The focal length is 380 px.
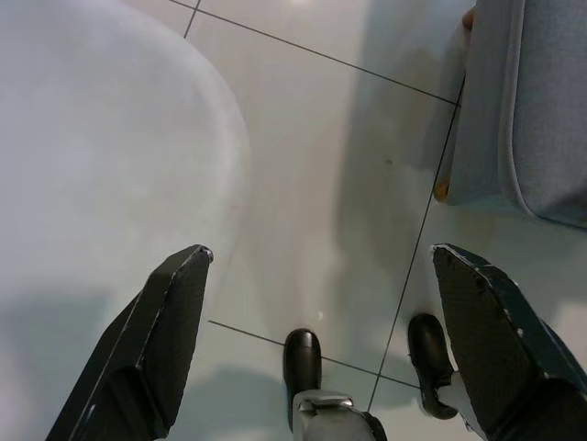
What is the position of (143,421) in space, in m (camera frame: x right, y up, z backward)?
(-0.030, -0.040, -0.074)

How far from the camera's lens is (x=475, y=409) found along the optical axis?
0.083 metres

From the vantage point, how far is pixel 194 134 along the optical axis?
1.068 ft

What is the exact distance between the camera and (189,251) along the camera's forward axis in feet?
0.343

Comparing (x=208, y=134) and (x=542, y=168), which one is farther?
(x=542, y=168)

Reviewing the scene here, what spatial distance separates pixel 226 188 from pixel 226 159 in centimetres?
2.6

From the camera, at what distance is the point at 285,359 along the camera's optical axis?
0.695 meters

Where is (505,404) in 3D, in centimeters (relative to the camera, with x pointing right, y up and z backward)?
(4.2, -3.7, -7.4)

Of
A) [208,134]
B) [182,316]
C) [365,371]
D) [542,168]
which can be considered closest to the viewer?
[182,316]

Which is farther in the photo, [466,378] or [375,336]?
[375,336]

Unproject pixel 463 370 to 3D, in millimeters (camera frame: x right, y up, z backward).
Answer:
(41, -37, -90)

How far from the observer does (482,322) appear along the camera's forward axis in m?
0.082

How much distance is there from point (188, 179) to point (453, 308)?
0.871 feet

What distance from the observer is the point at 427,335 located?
2.278ft

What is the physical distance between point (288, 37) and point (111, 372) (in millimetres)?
831

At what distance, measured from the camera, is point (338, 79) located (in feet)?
2.608

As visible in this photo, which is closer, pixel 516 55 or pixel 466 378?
pixel 466 378

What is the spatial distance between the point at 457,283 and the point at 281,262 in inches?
24.89

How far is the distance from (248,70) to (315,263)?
0.417 m

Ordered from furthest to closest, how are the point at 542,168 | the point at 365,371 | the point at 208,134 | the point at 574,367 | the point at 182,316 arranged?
the point at 365,371, the point at 542,168, the point at 208,134, the point at 182,316, the point at 574,367

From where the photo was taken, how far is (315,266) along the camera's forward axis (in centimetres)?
72.7

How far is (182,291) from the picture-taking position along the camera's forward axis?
8.8 centimetres

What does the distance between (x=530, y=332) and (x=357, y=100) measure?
0.776 m
